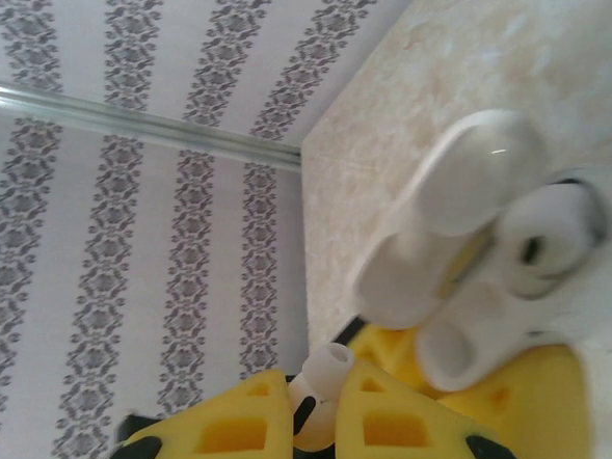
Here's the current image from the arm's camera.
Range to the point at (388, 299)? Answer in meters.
Looks like 0.103 m.
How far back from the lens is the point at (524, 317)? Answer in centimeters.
That's 7.9 cm.
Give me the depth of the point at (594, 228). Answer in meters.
Depth: 0.071 m.
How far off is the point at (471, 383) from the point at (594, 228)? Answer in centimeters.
Roughly 4.1 cm in a straight line.
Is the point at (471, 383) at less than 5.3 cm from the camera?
Nope
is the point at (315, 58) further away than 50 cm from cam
Yep
